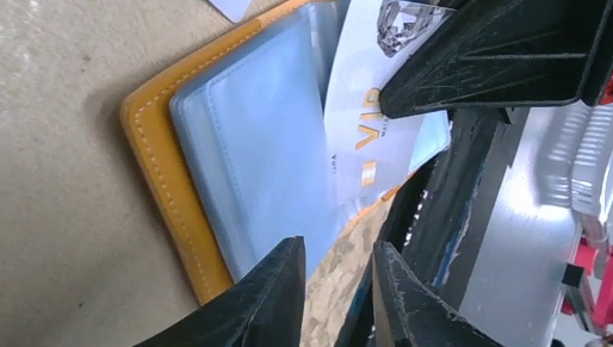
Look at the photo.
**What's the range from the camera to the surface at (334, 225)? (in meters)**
Depth: 0.210 meters.

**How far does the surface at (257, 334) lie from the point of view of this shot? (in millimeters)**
Close to 84 millimeters.

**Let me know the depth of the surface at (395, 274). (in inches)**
Close to 4.3 inches.

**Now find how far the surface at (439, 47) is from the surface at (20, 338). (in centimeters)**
Roughly 15.6 centimeters in a straight line.

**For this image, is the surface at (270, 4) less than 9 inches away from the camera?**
Yes.

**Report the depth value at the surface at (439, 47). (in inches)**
That's 7.3 inches.

